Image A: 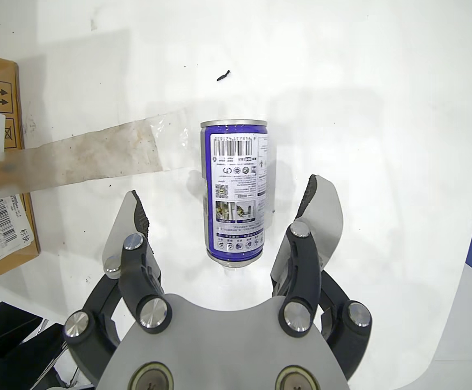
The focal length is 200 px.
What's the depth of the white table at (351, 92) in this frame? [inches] Approx. 5 in
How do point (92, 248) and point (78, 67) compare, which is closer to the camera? Point (78, 67)
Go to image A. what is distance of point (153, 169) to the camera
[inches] Approx. 7 in
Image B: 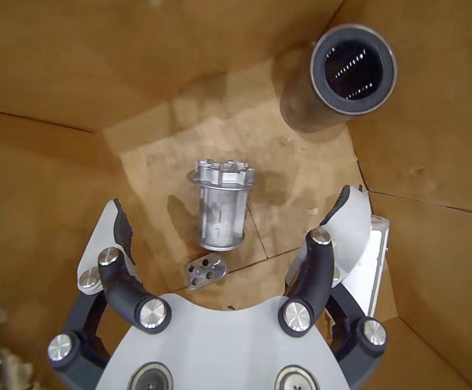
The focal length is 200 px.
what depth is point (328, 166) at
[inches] Approx. 7 in
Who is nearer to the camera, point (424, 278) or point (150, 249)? Point (424, 278)
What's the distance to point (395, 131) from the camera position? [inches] Approx. 5 in
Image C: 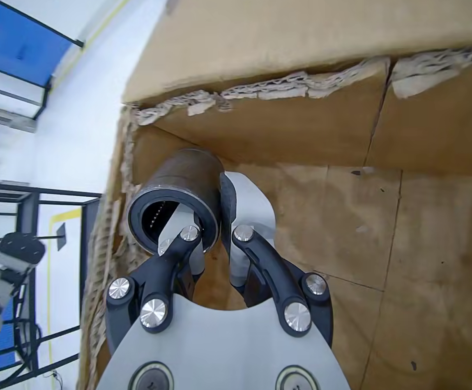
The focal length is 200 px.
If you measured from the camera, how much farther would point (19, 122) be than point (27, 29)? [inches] Approx. 37 in
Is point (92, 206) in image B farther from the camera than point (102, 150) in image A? No
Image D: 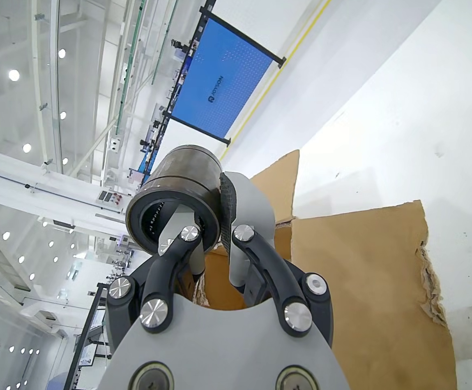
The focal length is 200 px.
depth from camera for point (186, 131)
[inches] Approx. 127 in
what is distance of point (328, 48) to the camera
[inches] Approx. 67 in
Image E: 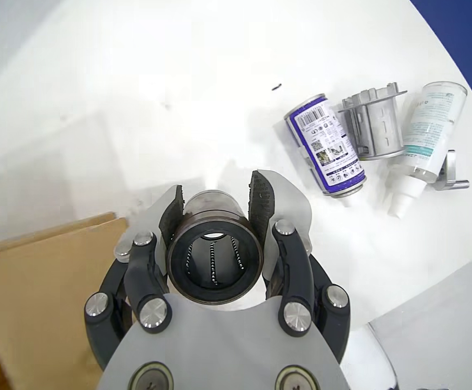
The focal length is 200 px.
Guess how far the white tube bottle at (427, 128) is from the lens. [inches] Approx. 7 in
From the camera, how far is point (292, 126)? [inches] Approx. 8 in
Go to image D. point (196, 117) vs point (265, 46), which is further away Point (196, 117)
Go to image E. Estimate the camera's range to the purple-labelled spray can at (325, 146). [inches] Approx. 7 in
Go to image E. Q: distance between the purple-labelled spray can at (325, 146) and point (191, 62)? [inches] Approx. 7 in
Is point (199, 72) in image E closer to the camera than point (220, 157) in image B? No
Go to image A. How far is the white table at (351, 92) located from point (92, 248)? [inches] Approx. 11 in
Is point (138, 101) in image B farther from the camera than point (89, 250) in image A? No
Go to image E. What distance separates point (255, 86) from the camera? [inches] Approx. 9 in
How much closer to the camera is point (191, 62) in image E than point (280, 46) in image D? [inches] 84 in
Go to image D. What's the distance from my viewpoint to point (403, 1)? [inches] Approx. 43 in
